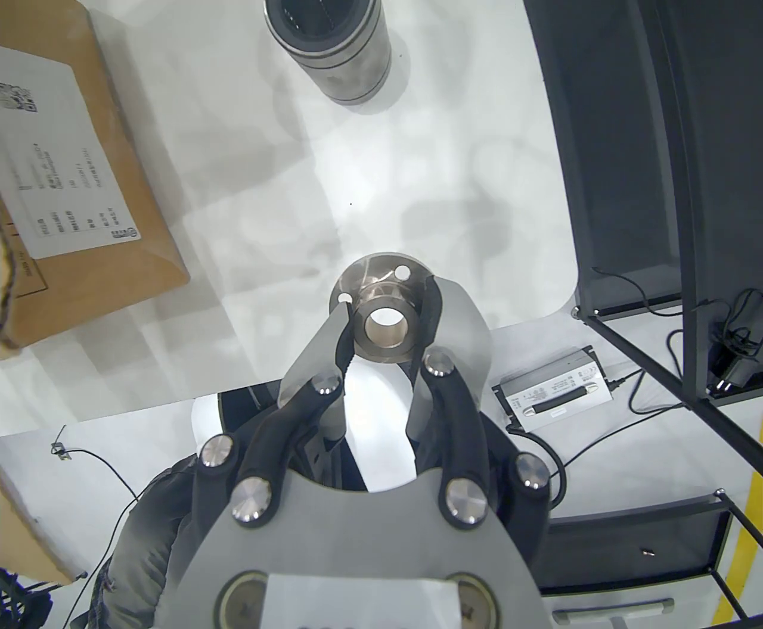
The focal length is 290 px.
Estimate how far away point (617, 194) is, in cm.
60.2
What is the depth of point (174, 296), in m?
0.264
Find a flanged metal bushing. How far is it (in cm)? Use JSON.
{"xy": [382, 271], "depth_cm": 12.7}
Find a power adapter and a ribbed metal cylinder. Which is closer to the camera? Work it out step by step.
Power adapter: pixel (553, 388), depth ≈ 74.1 cm
Ribbed metal cylinder: pixel (335, 48), depth ≈ 11.8 cm
Compare the depths: 11.8 < 74.1
Closer to the camera: ribbed metal cylinder
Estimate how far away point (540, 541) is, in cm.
5.6
